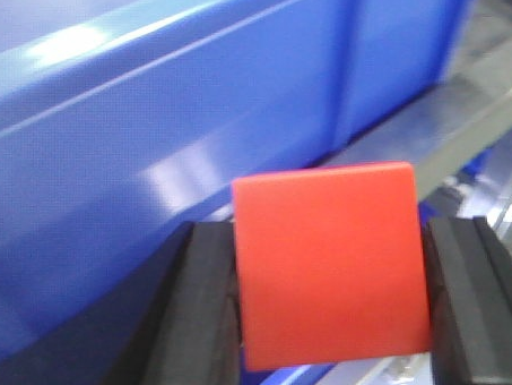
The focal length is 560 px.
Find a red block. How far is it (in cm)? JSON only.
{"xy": [330, 267], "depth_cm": 10.3}
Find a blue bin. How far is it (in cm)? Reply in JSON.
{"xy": [197, 27], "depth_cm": 18.9}
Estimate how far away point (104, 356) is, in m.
0.072
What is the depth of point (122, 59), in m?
0.174
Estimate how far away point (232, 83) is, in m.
0.228
